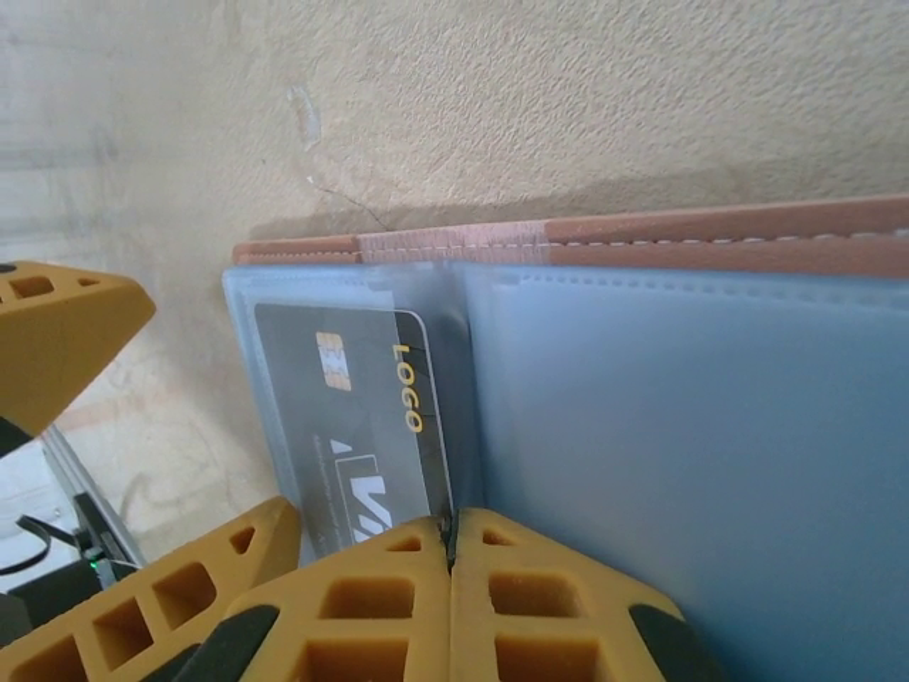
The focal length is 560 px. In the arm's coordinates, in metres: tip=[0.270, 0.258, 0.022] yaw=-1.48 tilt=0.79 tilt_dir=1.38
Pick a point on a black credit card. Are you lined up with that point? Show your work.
Black credit card: at (348, 370)
Going straight down, the gripper lands at: (502, 510)
Offset right in the image ≈ -0.027 m
Offset up in the image ≈ 0.024 m
Image right, in the arm's axes = (cos(yaw), sin(yaw)) = (cos(-1.48), sin(-1.48)) = (0.091, -0.996)
Image up, in the arm's axes = (-sin(yaw), cos(yaw)) = (0.996, 0.091)
Move = offset right * image right + offset up * image up = -0.027 * (0.091, -0.996) + 0.024 * (0.996, 0.091) = (0.021, 0.029) m
Target = tip + move = (0.270, 0.258) + (0.021, 0.029) = (0.291, 0.287) m
Distance to move = sqrt(0.021^2 + 0.029^2) = 0.036 m
Lined up (within 0.02 m)? 0.036 >= 0.02, so no
